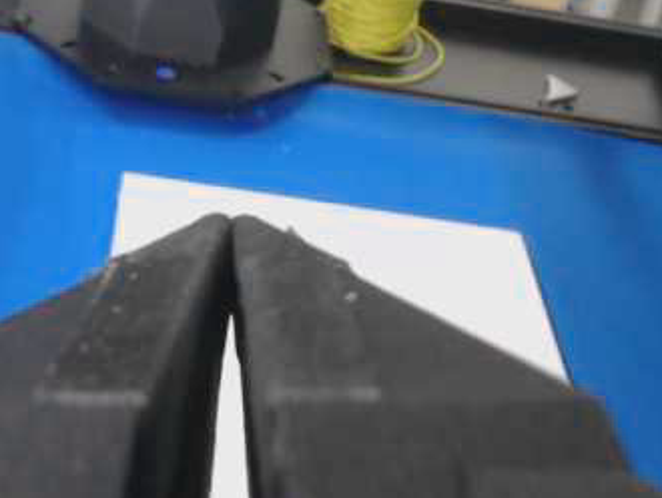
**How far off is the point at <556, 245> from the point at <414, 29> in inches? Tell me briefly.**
Somewhere around 10 inches.

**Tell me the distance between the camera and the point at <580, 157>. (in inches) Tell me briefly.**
About 32 inches.

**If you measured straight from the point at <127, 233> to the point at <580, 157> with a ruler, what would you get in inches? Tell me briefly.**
They're about 12 inches apart.

